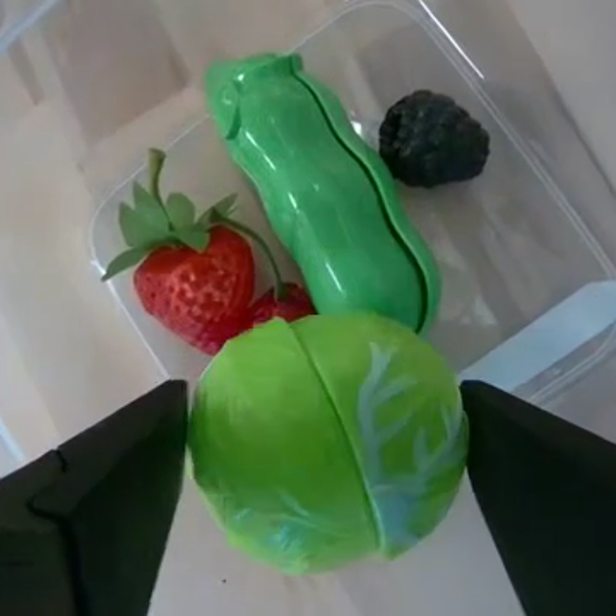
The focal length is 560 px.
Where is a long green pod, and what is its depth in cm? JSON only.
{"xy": [322, 204], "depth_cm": 12.9}
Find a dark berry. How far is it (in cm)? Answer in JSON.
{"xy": [433, 139], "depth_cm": 13.3}
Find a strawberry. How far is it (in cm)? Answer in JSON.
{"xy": [190, 281], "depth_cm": 13.5}
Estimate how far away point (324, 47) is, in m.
0.15
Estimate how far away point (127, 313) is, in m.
0.17
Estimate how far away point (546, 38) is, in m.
0.14
